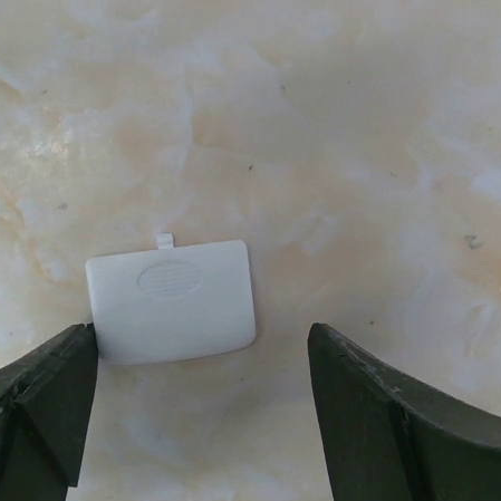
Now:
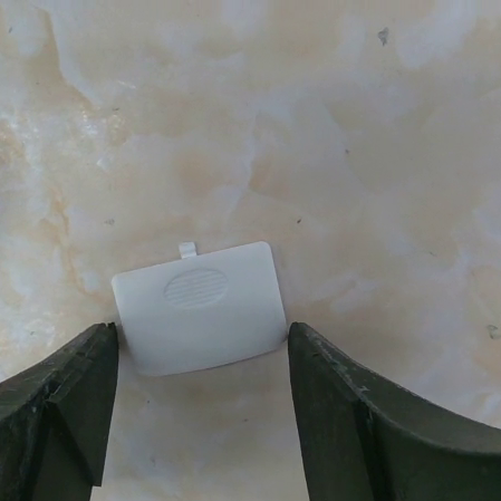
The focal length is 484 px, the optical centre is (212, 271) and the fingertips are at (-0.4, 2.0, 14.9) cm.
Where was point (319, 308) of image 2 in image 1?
[289, 253]
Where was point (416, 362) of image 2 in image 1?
[402, 287]
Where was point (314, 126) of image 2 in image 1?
[244, 68]
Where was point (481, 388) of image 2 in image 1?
[473, 302]
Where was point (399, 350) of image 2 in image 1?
[382, 278]
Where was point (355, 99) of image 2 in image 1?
[279, 32]
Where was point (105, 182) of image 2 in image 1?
[49, 167]
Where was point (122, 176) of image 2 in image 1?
[64, 158]
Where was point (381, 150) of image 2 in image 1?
[316, 78]
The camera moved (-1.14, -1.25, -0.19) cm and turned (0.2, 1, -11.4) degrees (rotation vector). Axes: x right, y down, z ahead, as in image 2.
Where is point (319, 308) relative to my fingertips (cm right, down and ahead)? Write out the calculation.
Same point in image 1: (289, 253)
Lens distortion: small
With the camera's turn undone = (289, 253) rotated by (-0.2, -1, 11.4) degrees = (282, 269)
Shift in y = 269 - 308 = -39 px
Pixels from centre = 269 - 271 = -2 px
Depth = (focal length × move down - pixels from centre × move ahead) / shift = (484 × (-1.25) - (-2) × (-0.19)) / (-39) = (-605 - 0.38) / (-39) = -605.38 / (-39) = 15.5 cm
Right of the camera = (x - centre x) × depth / focal length = (319 - 212) × 15.5 / 484 = 3.4 cm
Down from the camera = (y - centre y) × depth / focal length = (308 - 271) × 15.5 / 484 = 1.2 cm
Offset = (right, down, depth) - fingertips = (3.4, 1.2, 15.5) - (-0.4, 2.0, 14.9) = (3.8, -0.8, 0.6) cm
Would closing now pinch that exact spot? maybe
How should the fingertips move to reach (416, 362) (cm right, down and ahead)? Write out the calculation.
Same point in image 1: (402, 287)
Lens distortion: small
With the camera's turn undone = (402, 287) rotated by (-0.2, -1, 11.4) degrees = (385, 325)
Shift in y = 325 - 362 = -37 px
Pixels from centre = 325 - 271 = 54 px
Depth = (focal length × move down - pixels from centre × move ahead) / shift = (484 × (-1.25) - 54 × (-0.19)) / (-37) = (-605 - (-10.26)) / (-37) = -594.74 / (-37) = 16.1 cm
Right of the camera = (x - centre x) × depth / focal length = (416 - 212) × 16.1 / 484 = 6.8 cm
Down from the camera = (y - centre y) × depth / focal length = (362 - 271) × 16.1 / 484 = 3.0 cm
Offset = (right, down, depth) - fingertips = (6.8, 3.0, 16.1) - (-0.4, 2.0, 14.9) = (7.2, 1.0, 1.2) cm
Would closing now pinch that exact spot? no
